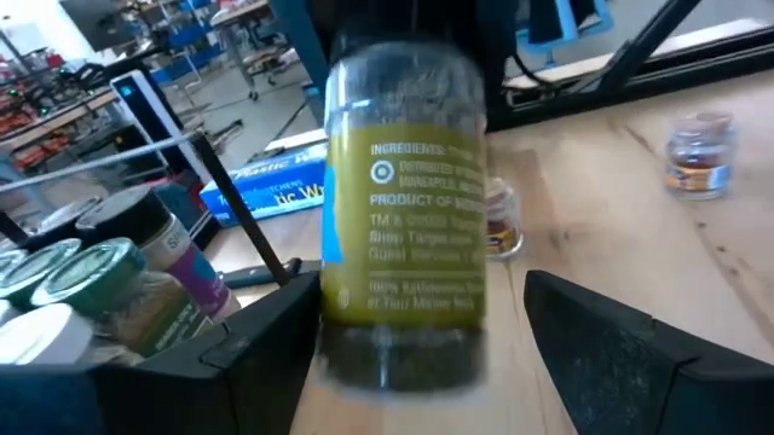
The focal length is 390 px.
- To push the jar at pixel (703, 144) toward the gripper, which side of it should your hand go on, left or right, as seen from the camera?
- Right.
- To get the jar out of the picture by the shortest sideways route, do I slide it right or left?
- Right.
